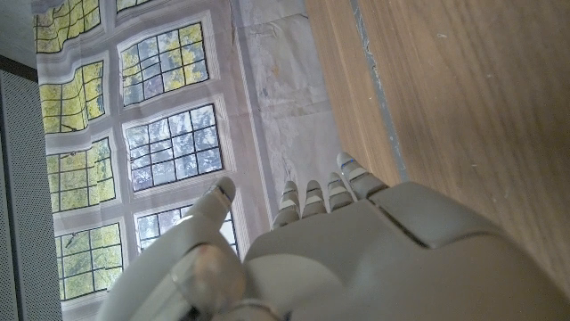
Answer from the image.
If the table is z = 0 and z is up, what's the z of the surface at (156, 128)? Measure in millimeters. About 461 mm
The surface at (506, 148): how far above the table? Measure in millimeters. About 0 mm
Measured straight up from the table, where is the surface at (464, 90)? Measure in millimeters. About 0 mm
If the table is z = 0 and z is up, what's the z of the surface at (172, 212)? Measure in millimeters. About 451 mm
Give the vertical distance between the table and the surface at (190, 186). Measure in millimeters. About 391 mm
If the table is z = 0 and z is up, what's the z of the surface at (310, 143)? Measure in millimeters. About 71 mm
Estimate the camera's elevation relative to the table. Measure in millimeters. About 116 mm
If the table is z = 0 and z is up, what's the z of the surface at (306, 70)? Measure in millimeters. About 37 mm
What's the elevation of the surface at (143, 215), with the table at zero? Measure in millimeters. About 537 mm
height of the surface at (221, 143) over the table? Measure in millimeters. About 289 mm
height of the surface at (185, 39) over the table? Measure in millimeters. About 334 mm
